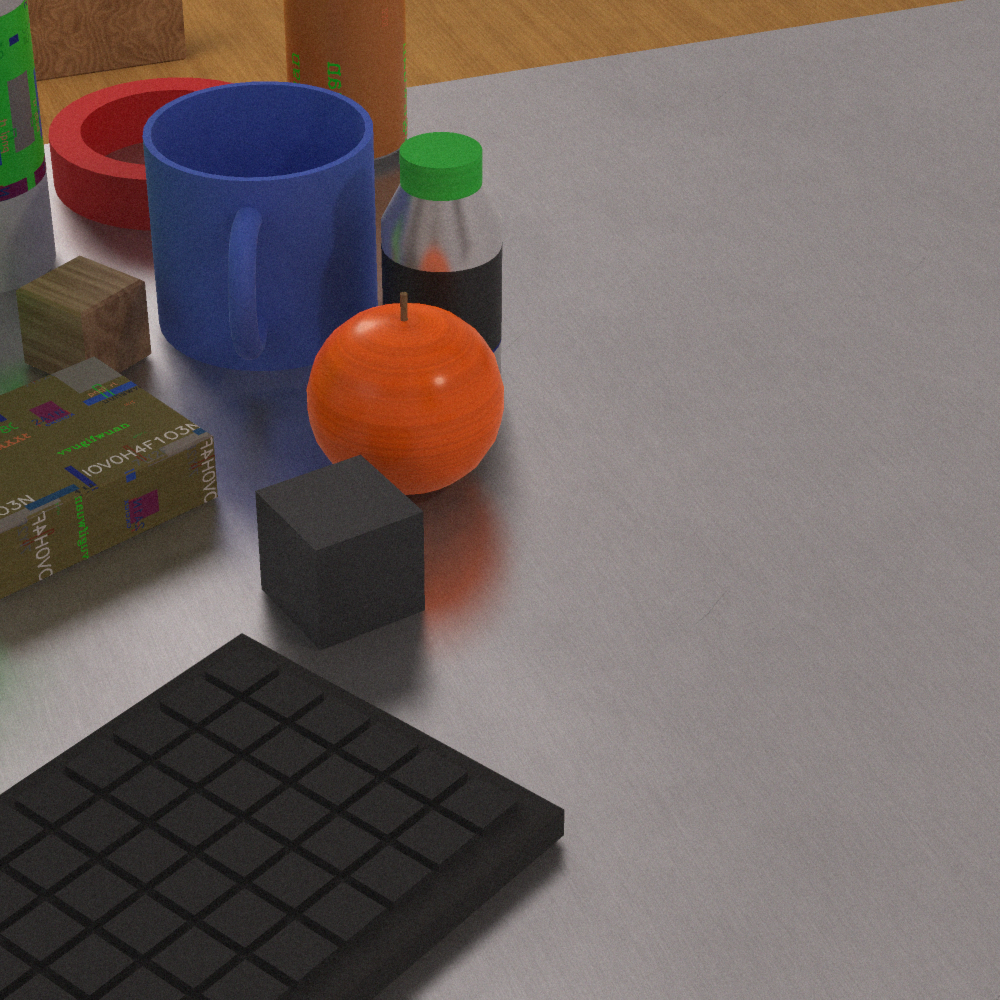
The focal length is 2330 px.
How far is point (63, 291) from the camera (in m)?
0.874
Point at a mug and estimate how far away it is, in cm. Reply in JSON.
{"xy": [260, 228], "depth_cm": 85.8}
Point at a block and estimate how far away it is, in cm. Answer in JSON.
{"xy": [341, 551], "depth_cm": 73.4}
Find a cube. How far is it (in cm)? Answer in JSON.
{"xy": [83, 317], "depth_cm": 86.1}
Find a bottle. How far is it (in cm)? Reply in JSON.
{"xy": [445, 234], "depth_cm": 83.8}
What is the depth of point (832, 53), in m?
1.144
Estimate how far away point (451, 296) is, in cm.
85.0
